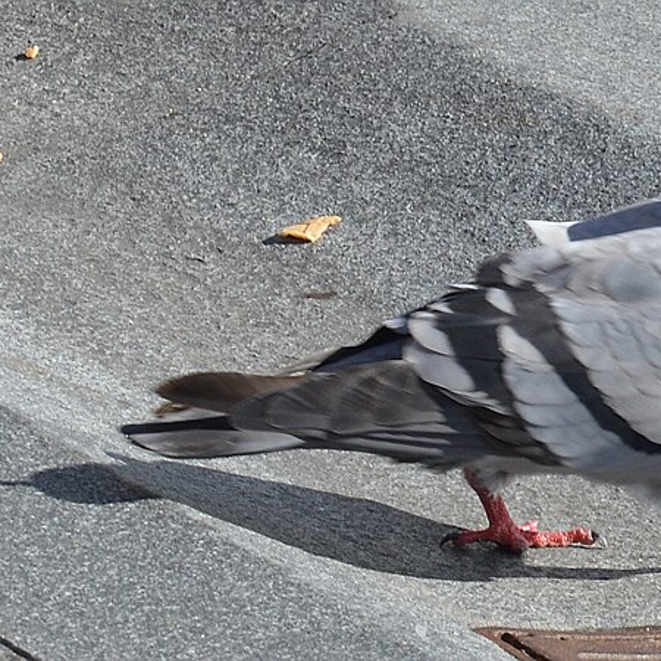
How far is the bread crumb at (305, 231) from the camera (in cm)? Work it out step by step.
Endpoints: (281, 238), (341, 218)
True span ≈ 16.8 cm
Span in the image = √((341 − 281)² + (238 − 218)²) = 63 px
Focal length ≈ 1740 px
Distance = focal length × true span ÷ span in the image = 1740 × 16.8 ÷ 63 = 464.0 cm
